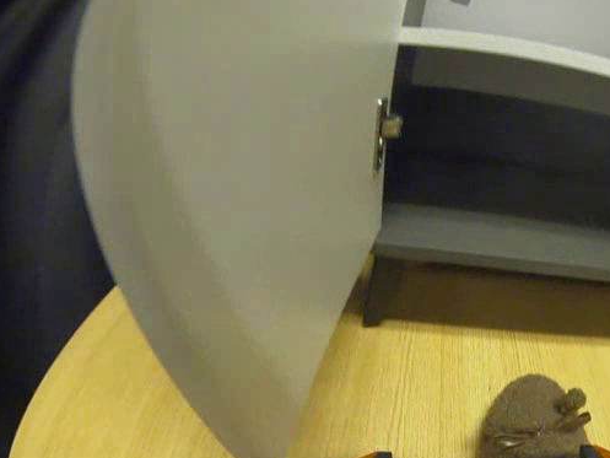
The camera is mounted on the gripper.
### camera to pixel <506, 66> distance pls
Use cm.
43.4 cm

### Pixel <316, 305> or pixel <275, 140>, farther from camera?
pixel <316, 305>

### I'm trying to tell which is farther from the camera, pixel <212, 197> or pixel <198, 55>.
pixel <212, 197>

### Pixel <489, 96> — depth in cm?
46.9 cm

